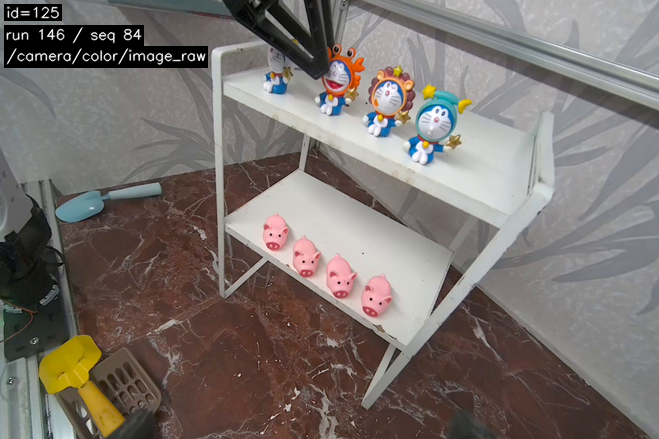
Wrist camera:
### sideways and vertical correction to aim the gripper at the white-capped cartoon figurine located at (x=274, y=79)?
The move is 1.9 cm to the left and 9.9 cm up.

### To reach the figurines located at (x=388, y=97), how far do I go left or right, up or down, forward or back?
Go 7.6 cm to the right, 8.6 cm up and 20.2 cm forward.

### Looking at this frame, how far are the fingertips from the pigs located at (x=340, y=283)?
The pigs located at (x=340, y=283) is 25.1 cm away.

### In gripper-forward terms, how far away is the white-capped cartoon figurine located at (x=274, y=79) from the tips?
It's 26.4 cm.

